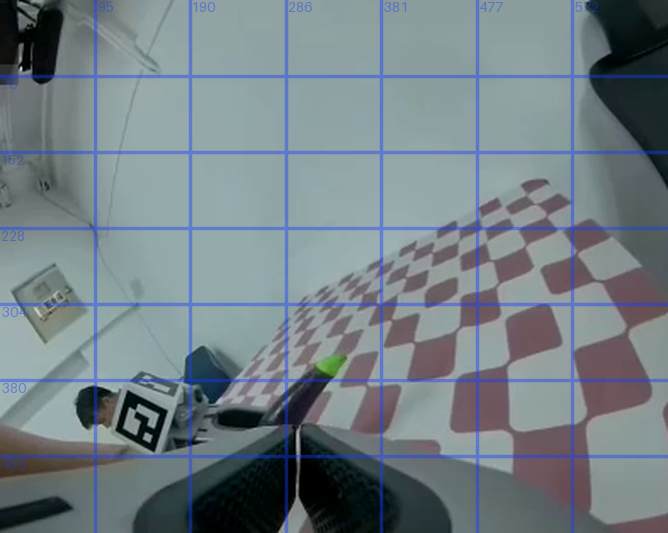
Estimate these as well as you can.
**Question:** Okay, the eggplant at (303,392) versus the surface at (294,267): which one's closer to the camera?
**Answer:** the eggplant at (303,392)

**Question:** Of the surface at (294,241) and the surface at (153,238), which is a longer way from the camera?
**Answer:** the surface at (153,238)

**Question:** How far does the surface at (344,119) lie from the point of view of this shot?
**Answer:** about 76.0cm

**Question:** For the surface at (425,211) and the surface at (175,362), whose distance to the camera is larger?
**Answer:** the surface at (175,362)

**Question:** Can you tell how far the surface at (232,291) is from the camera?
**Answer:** about 129.8cm

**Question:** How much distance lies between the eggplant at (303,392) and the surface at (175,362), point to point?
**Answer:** about 210.1cm

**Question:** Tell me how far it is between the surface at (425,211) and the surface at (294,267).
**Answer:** about 56.5cm

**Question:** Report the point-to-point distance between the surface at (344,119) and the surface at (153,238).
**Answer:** about 125.0cm

